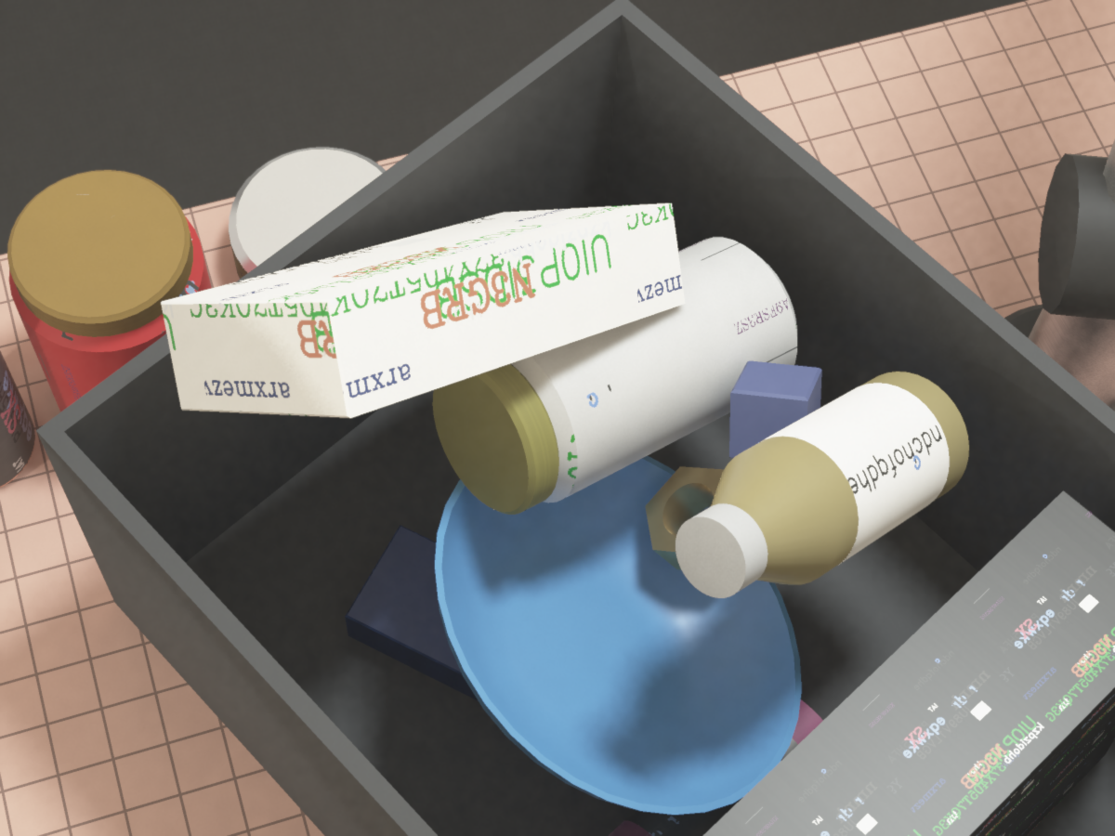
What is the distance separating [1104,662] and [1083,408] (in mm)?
99

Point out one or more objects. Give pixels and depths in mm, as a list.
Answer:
- box (420,310): 666 mm
- bowl (615,648): 818 mm

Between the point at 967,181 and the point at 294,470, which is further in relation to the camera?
the point at 967,181

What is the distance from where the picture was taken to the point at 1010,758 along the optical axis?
2.250 ft

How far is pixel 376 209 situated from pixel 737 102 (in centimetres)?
15.2

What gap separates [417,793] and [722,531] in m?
0.23

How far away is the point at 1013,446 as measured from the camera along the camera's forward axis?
799mm

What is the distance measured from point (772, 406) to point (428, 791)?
22.7 cm

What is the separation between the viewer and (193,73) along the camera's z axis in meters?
1.79

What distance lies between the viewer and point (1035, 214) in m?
0.98

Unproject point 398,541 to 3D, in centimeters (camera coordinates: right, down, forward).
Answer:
(-6.9, 5.4, 86.3)

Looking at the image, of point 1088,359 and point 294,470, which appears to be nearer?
point 1088,359

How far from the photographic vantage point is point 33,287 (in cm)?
81.0

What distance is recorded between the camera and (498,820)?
83.4 centimetres

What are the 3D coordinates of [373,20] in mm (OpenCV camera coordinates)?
(-169, -365, 1820)

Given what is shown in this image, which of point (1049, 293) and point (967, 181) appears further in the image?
point (967, 181)

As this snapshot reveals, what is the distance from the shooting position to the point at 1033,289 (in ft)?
3.16

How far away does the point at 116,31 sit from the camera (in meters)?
1.81
